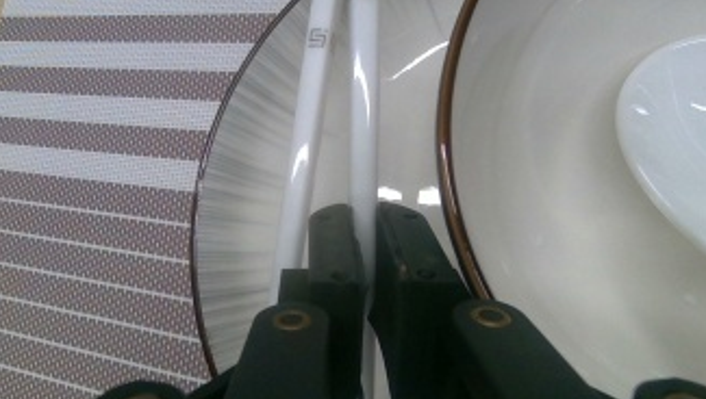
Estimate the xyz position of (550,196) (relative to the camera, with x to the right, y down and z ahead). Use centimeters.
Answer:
(4.8, -0.1, 12.0)

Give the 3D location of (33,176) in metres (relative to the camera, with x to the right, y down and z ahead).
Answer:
(-0.129, -0.009, 0.181)

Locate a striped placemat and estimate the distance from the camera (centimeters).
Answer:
[77, 165], 17.8 centimeters

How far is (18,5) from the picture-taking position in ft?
0.647

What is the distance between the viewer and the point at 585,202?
0.119 metres

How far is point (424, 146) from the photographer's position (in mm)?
144

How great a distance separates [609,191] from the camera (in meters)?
0.119

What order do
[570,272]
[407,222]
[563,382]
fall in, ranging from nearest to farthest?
[563,382] → [407,222] → [570,272]

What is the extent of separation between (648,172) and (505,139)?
0.102ft

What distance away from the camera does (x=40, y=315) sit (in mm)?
171

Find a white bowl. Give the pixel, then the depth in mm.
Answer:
(531, 165), 120 mm

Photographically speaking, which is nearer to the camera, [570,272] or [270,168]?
[570,272]

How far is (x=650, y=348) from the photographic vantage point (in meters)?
0.118

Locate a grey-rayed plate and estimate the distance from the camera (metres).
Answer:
(240, 230), 0.135 metres

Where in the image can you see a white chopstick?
(359,111)

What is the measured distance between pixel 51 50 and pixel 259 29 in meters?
0.095

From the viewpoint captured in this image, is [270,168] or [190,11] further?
[190,11]

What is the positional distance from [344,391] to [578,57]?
3.78 inches

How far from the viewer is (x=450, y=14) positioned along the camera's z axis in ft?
0.480

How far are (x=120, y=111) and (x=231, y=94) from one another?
72mm

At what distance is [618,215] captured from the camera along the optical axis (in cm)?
11.8
